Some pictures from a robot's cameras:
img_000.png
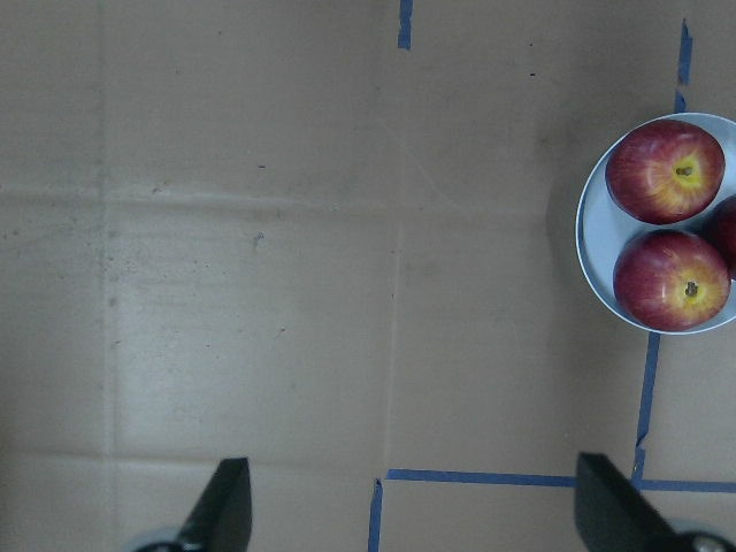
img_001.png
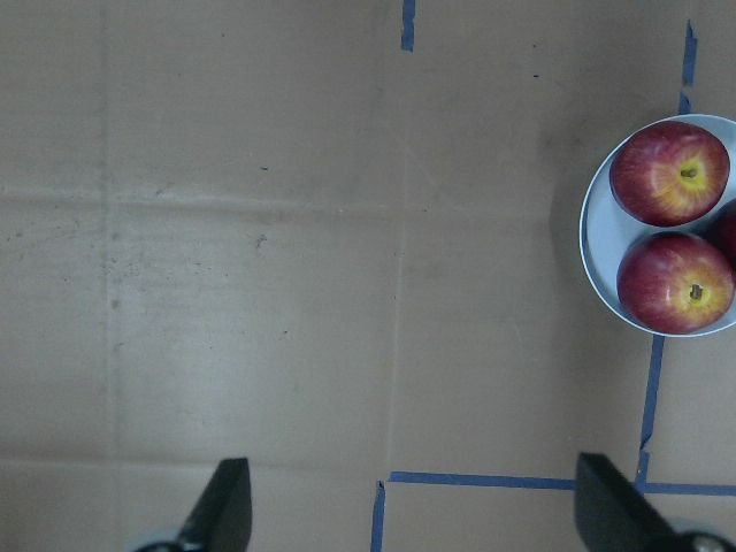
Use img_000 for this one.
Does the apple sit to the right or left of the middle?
right
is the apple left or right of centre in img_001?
right
